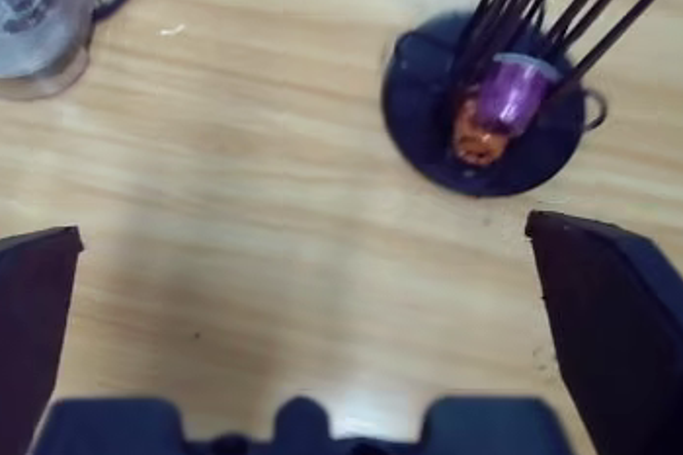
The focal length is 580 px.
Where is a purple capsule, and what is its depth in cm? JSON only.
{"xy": [510, 96], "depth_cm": 24.8}
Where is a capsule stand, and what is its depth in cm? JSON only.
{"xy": [424, 88], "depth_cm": 31.4}
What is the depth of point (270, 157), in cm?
31.2
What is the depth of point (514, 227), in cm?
31.0
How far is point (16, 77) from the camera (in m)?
0.294
